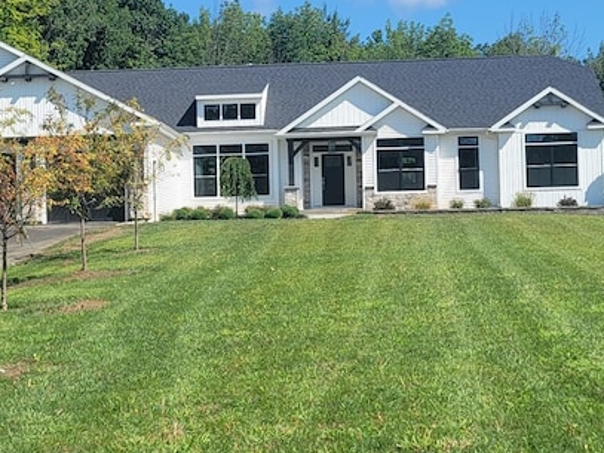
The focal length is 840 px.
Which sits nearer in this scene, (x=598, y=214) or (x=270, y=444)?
(x=270, y=444)

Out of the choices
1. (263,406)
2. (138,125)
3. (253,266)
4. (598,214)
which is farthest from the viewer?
(598,214)

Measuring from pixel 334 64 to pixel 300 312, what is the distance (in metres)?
28.4

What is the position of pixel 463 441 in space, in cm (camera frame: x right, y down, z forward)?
(102, 136, 542)

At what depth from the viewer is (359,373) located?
7092mm

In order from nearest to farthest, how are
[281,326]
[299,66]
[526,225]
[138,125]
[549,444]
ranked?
1. [549,444]
2. [281,326]
3. [138,125]
4. [526,225]
5. [299,66]

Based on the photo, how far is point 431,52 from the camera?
64206mm

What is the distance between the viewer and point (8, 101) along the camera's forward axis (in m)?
28.6

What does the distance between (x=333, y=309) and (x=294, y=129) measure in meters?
21.1

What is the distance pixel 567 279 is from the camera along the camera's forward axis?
11.6 metres

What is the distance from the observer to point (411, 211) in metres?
28.9

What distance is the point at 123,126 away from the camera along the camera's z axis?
722 inches

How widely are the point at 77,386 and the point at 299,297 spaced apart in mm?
4276

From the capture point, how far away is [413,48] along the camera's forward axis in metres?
67.4

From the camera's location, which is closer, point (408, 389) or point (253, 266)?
point (408, 389)

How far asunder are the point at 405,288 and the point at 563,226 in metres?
10.2

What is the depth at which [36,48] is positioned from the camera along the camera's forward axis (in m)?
45.2

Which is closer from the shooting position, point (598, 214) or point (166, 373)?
point (166, 373)

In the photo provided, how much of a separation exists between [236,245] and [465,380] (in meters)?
11.4

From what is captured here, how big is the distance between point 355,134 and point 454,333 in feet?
73.0

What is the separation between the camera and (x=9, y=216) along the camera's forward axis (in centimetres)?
1222

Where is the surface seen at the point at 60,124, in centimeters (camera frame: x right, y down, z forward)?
(-429, -182, 1462)

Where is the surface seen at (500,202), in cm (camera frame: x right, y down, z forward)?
(705, -85, 3041)
